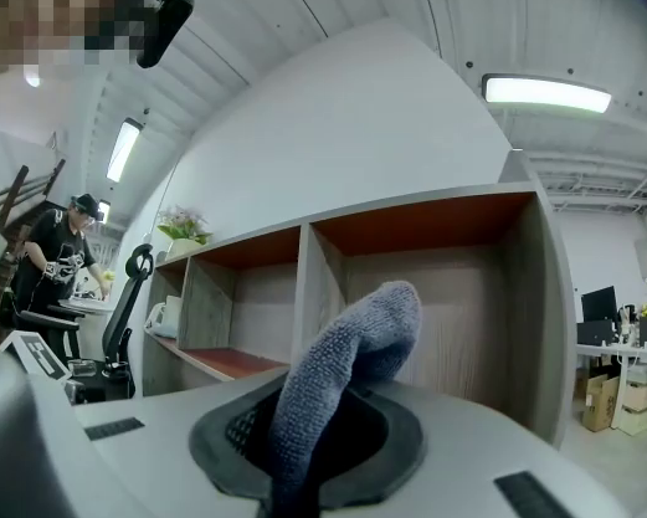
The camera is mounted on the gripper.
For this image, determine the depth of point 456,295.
235 mm
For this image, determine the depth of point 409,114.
364 mm
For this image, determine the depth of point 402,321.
72 mm
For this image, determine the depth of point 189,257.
362 mm
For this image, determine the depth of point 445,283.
247 mm
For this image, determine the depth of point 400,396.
60 mm
